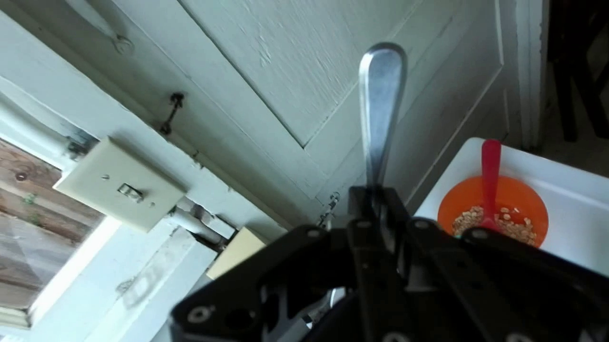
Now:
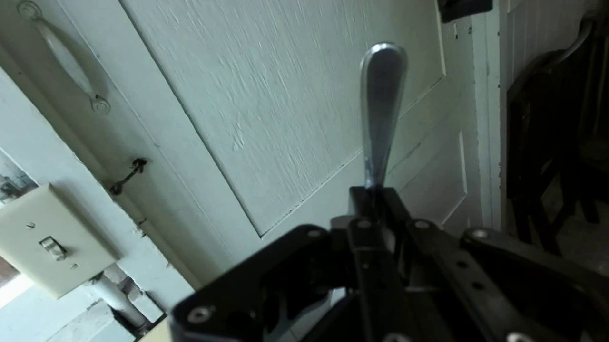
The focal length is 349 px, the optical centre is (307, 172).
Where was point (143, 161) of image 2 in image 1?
[180, 96]
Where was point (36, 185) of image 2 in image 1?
[97, 140]
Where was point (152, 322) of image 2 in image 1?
[227, 238]
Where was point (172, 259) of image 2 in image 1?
[231, 183]
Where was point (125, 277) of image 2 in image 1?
[194, 205]
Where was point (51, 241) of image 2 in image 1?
[127, 187]
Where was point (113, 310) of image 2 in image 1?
[193, 234]
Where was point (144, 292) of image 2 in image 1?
[215, 215]
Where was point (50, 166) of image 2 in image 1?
[102, 120]
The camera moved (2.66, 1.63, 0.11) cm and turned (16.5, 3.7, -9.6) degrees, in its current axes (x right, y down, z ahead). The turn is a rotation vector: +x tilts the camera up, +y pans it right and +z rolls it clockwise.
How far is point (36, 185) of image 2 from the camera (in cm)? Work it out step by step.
In image 1: (97, 140)
Lens distortion: small
Corrected for the turn = (97, 140) rotated by (-16.5, -3.7, 9.6) degrees = (65, 203)
Parallax in x = 65 − 36 = 29 px
Pixels from centre = 65 − 307 = -242 px
Depth = (focal length × move right − pixels from centre × move ahead) ÷ parallax = (349 × 2.66 − (-242) × 0.11) ÷ 29 = (928.34 − (-26.62)) ÷ 29 = 954.96 ÷ 29 = 32.9 cm
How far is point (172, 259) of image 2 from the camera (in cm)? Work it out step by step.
In image 1: (231, 183)
Lens distortion: small
Corrected for the turn = (231, 183) rotated by (-16.5, -3.7, 9.6) degrees = (193, 272)
Parallax in x = 193 − 172 = 21 px
Pixels from centre = 193 − 307 = -114 px
Depth = (focal length × move right − pixels from centre × move ahead) ÷ parallax = (349 × 2.66 − (-114) × 0.11) ÷ 21 = (928.34 − (-12.54)) ÷ 21 = 940.88 ÷ 21 = 44.8 cm
